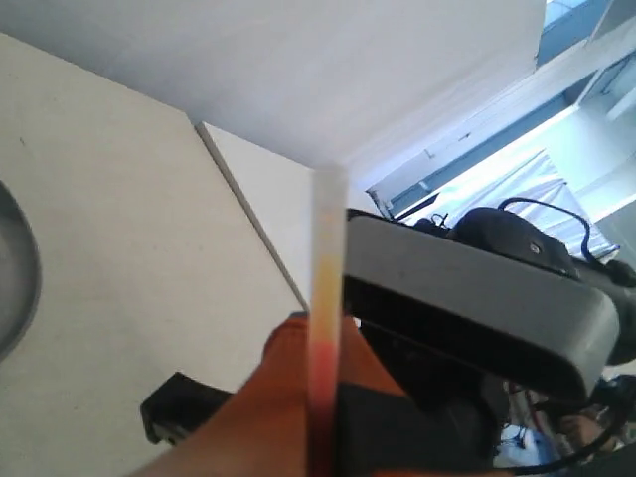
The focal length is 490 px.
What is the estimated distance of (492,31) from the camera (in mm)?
1483

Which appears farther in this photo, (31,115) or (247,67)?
(247,67)

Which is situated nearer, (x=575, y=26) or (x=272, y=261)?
(x=272, y=261)

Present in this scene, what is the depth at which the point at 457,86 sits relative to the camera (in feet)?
5.547

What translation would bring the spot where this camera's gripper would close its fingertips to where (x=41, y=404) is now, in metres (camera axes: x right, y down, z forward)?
(-0.206, 0.108, 0.248)

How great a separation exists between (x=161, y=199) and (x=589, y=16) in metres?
3.166

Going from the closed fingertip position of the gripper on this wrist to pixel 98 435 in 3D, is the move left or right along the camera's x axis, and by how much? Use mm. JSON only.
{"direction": "left", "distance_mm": 174}

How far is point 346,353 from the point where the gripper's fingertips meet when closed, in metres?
0.027

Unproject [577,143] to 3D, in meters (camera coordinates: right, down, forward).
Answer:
(2.338, -0.652, 4.414)

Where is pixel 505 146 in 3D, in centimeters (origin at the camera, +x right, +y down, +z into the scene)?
(173.1, -64.0, 450.3)

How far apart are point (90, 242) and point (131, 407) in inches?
7.19

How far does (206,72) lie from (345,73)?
398 millimetres

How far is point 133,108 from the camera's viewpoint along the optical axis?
798 mm

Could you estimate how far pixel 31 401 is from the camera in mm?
362

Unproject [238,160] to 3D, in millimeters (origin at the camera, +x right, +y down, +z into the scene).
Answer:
(-166, -119, 1039)

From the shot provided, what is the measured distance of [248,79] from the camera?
1085mm

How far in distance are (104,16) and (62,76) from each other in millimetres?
169

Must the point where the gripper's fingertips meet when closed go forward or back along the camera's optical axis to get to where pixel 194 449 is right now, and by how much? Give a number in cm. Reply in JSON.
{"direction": "back", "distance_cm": 5.6}

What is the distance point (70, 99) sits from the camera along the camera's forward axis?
0.655m

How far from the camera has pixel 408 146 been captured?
6.415 feet

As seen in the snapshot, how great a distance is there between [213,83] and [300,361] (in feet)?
3.341

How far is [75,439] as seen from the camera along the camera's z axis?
37.3cm

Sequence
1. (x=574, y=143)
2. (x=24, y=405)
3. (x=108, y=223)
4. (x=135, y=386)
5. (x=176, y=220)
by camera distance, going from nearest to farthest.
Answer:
(x=24, y=405), (x=135, y=386), (x=108, y=223), (x=176, y=220), (x=574, y=143)

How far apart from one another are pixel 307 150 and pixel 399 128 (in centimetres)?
42.4

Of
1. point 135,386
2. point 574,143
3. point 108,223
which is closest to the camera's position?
point 135,386

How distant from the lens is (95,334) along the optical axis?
1.486 feet

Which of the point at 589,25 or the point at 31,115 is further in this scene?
the point at 589,25
